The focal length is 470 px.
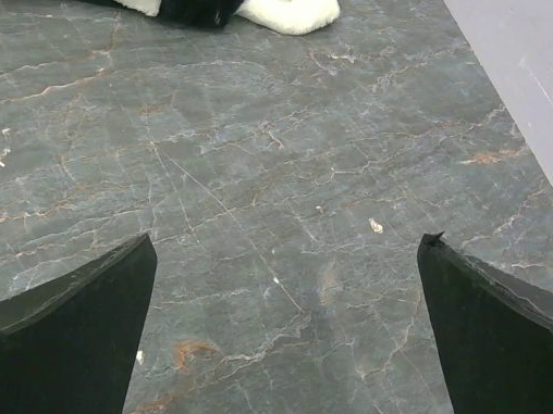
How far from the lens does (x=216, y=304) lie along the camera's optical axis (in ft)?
0.733

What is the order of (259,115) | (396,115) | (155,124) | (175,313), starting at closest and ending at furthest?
(175,313)
(155,124)
(259,115)
(396,115)

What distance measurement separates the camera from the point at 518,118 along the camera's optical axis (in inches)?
15.50

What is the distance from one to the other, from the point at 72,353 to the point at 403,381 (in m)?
0.170

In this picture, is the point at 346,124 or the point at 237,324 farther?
the point at 346,124

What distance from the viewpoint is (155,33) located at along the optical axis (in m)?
0.319

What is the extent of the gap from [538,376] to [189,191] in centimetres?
20.2

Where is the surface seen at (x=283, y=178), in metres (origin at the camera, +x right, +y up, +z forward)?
(0.004, 0.017, 0.274)

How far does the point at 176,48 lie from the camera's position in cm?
31.6

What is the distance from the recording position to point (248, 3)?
33.3cm

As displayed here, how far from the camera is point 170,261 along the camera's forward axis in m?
0.230

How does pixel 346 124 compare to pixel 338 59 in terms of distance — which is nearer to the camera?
pixel 346 124

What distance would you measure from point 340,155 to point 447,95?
123 millimetres

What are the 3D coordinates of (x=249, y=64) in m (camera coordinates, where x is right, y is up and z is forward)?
(-0.018, 0.099, 0.324)

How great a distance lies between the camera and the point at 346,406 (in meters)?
0.211

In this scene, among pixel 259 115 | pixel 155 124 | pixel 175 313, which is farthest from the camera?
pixel 259 115

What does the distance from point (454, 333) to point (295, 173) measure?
172 mm

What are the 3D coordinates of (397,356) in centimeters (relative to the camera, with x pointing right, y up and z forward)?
(5.9, -7.3, 22.9)

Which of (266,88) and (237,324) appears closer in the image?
(237,324)

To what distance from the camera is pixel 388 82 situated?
348 mm

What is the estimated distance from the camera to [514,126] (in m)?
0.354

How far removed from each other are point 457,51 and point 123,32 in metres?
0.271

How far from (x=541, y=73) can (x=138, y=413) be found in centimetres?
38.0
